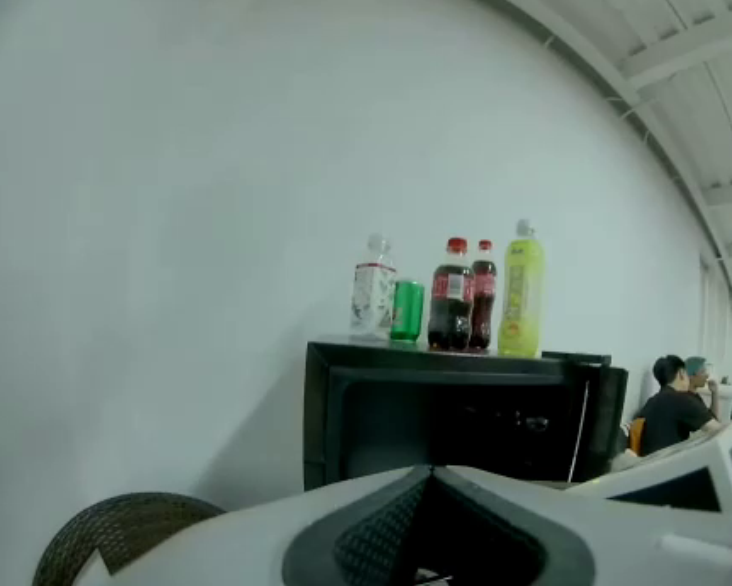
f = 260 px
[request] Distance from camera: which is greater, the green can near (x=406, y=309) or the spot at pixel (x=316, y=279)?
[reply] The spot at pixel (x=316, y=279).
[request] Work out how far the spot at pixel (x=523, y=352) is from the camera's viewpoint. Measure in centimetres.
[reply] Approx. 31.7 cm.
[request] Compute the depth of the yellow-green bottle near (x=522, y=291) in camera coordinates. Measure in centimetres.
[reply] Approx. 33.4 cm.
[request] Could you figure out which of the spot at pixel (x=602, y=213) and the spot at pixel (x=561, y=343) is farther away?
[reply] The spot at pixel (x=602, y=213).
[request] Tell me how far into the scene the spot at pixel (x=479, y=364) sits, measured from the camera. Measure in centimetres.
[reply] Approx. 25.2 cm.
